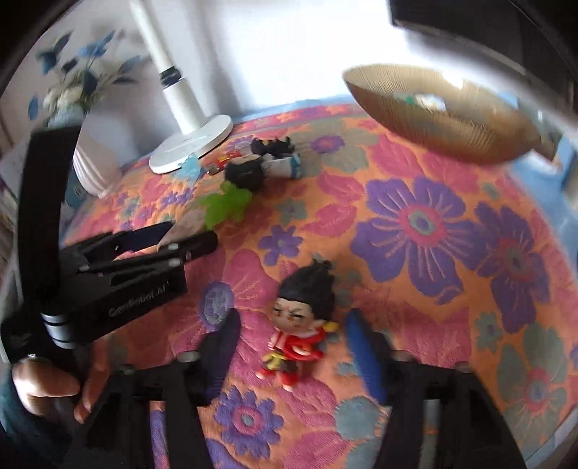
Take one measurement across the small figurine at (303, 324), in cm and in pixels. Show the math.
Actual span ≈ 2.9 cm
Endpoints: (271, 316), (327, 331)
Span in the image = √((327 - 271)² + (331 - 316)²) = 58 px
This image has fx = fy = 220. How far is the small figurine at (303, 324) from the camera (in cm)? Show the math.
Distance from the camera = focal length · actual span / span in the image = 220 · 2.9 / 58 = 11.0 cm
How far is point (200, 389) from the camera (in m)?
0.064
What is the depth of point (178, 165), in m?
0.269
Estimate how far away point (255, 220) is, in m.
0.182
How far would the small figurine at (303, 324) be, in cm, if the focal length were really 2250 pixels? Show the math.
Distance from the camera = focal length · actual span / span in the image = 2250 · 2.9 / 58 = 112.5 cm
